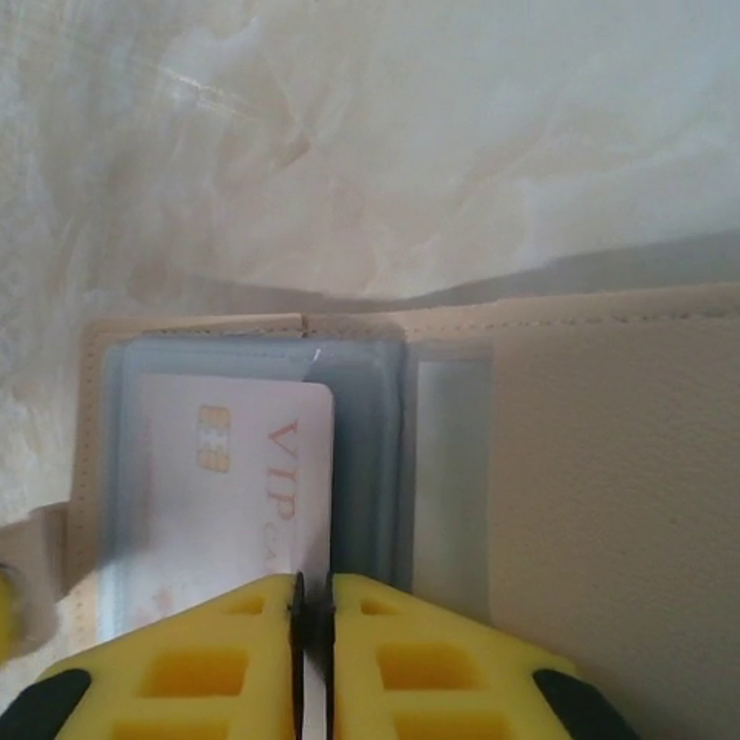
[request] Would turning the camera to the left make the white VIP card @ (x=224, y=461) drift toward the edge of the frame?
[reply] no
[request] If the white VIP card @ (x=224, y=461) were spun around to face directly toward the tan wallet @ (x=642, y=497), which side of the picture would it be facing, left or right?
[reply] right
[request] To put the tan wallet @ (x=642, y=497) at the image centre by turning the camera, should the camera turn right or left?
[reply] right
